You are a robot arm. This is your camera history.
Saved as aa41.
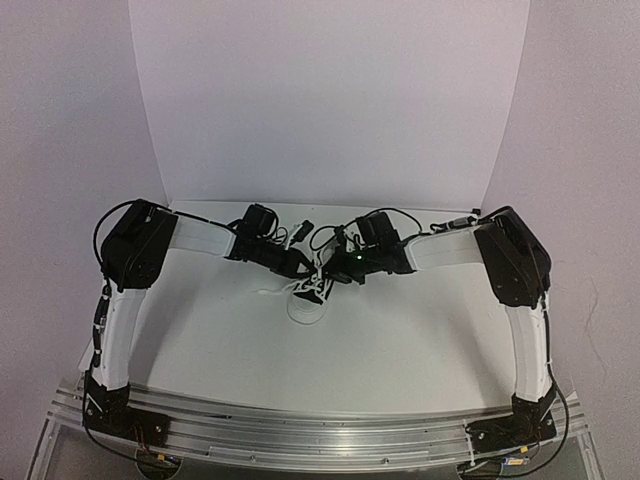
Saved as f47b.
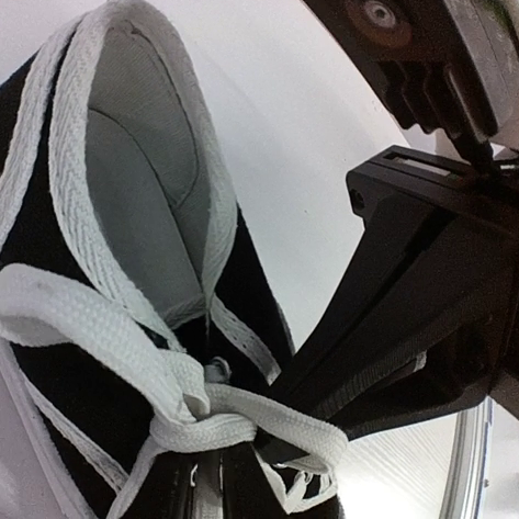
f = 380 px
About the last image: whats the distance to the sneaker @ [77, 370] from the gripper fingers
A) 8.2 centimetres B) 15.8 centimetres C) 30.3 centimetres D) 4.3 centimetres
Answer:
D) 4.3 centimetres
